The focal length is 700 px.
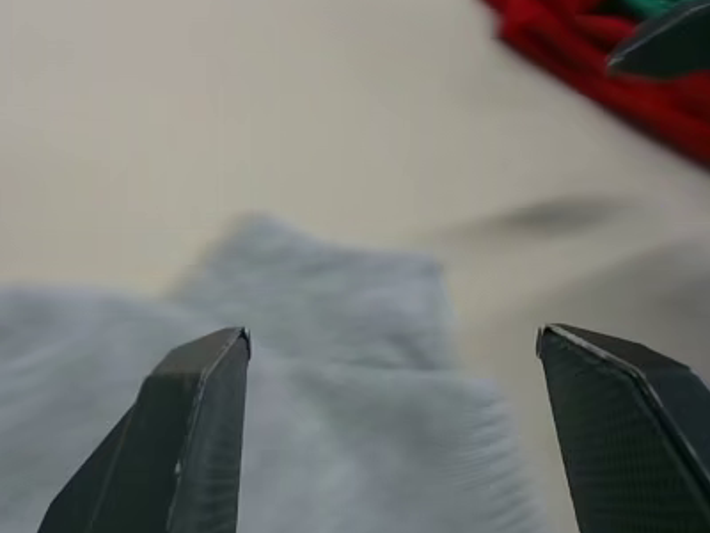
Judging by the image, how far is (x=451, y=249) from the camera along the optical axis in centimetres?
23.5

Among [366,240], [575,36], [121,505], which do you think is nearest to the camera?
[121,505]

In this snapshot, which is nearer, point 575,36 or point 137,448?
point 137,448

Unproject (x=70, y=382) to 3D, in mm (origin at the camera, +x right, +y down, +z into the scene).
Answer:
(-65, 26, 154)

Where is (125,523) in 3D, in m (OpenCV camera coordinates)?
(-0.020, 0.022, 0.059)

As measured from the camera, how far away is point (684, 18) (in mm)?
243

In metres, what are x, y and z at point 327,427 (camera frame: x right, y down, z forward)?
(-0.007, 0.042, 0.180)

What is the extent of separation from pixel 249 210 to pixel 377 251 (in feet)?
0.137

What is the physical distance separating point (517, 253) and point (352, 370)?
0.088 meters

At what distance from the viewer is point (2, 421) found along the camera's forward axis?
0.471 ft

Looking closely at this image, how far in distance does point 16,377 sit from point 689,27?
23.8 cm

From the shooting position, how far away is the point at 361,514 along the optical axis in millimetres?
171

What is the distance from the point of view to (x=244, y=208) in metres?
0.206

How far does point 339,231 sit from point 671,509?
0.160m

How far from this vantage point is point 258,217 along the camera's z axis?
0.678 feet

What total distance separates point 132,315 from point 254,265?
0.129 ft

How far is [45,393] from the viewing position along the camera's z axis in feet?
0.494

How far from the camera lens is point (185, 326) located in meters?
0.177

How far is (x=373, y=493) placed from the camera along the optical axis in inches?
6.93

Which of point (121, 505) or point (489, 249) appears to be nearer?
point (121, 505)

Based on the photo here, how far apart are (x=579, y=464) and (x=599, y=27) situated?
298 millimetres

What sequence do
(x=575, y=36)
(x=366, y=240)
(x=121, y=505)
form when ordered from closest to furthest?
(x=121, y=505) < (x=366, y=240) < (x=575, y=36)

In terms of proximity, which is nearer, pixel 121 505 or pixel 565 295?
pixel 121 505
